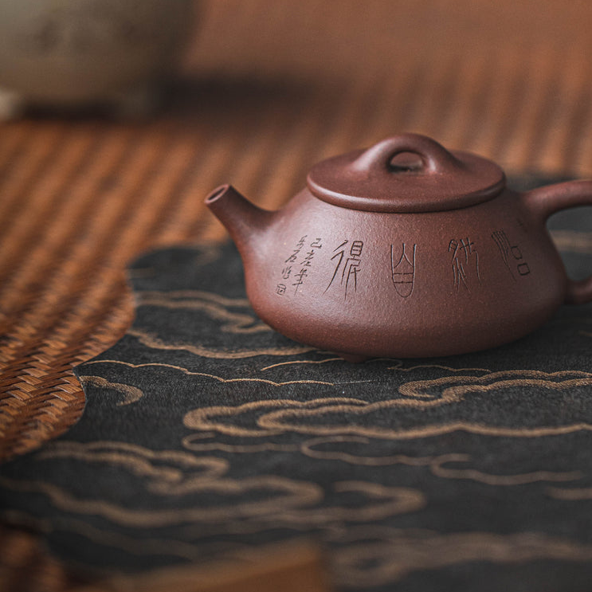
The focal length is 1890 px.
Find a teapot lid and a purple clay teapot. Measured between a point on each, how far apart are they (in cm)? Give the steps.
Teapot lid: at (405, 176), depth ≈ 67.5 cm
Purple clay teapot: at (416, 251), depth ≈ 65.6 cm
Gap across the image ≈ 2.7 cm
Depth gap = 67.5 − 65.6 = 1.9 cm
Straight-line distance = √(gap across the image² + depth gap²) = √(2.7² + 1.9²) = 3.3 cm
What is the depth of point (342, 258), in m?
0.661
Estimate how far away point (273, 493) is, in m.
0.593
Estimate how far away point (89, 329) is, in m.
0.719
